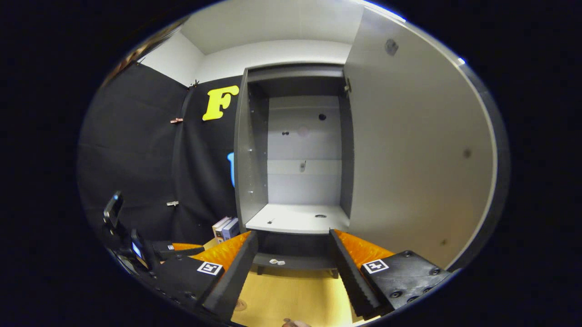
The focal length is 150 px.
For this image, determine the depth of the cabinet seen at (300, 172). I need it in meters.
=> Approximately 0.64 m
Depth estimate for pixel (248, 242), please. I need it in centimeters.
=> Approximately 11 cm
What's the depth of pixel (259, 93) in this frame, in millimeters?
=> Approximately 537 mm
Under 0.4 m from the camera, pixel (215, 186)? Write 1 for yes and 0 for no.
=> 0
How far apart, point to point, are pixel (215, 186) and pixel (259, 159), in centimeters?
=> Approximately 48 cm
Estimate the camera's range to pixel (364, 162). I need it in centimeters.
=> Approximately 32 cm
